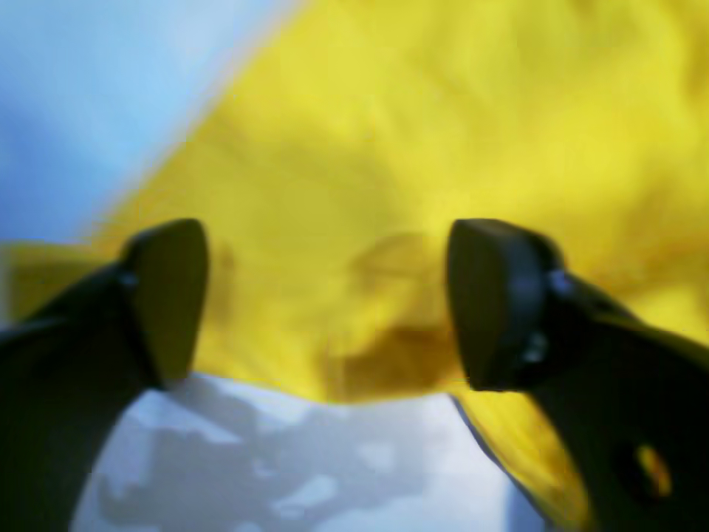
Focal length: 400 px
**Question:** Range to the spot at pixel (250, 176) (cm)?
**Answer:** 13.3 cm

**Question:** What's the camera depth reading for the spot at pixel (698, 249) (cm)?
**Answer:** 15.6 cm

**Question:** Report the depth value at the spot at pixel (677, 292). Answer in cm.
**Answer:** 15.5 cm

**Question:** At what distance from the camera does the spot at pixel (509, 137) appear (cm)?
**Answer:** 14.7 cm

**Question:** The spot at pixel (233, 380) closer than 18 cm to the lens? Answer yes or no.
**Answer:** yes

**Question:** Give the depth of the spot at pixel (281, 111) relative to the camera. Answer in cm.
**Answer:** 13.3 cm

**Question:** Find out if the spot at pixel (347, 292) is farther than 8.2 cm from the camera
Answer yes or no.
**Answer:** yes

